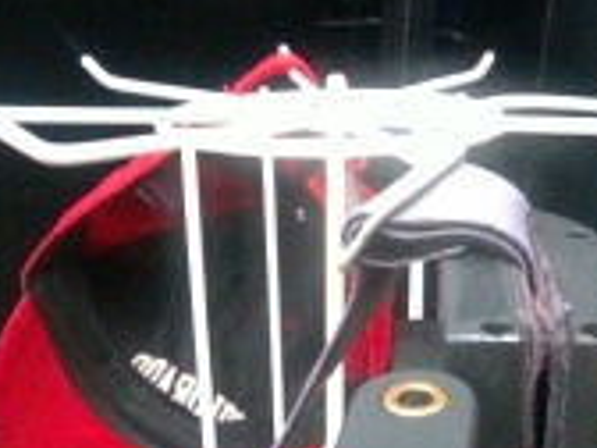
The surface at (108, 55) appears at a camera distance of 132.4 centimetres.
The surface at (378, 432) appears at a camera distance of 6.8 centimetres.
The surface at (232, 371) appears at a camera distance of 40.6 centimetres.
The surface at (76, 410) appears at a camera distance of 41.7 centimetres.
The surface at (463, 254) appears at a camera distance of 9.8 centimetres.
